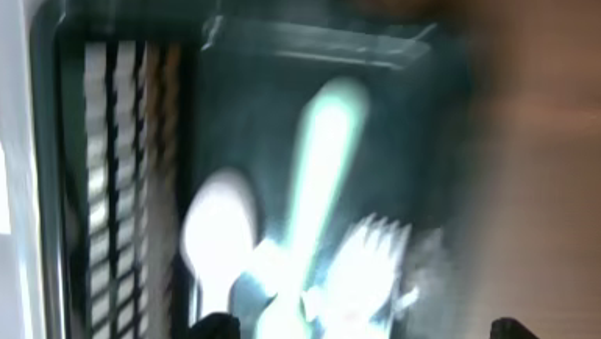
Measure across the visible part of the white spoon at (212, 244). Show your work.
Physical size: about 3.9 cm
Endpoints: (181, 244), (253, 244)
Apparent size = 253 - 181 = 72 px
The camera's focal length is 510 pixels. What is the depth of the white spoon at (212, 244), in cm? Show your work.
Distance from the camera = focal length * physical size / apparent size = 510 * 3.9 / 72 = 27.6 cm
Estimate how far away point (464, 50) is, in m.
0.23
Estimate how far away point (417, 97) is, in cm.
23.7
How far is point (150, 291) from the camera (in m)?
0.26
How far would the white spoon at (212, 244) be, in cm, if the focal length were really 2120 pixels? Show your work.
Distance from the camera = focal length * physical size / apparent size = 2120 * 3.9 / 72 = 114.8 cm
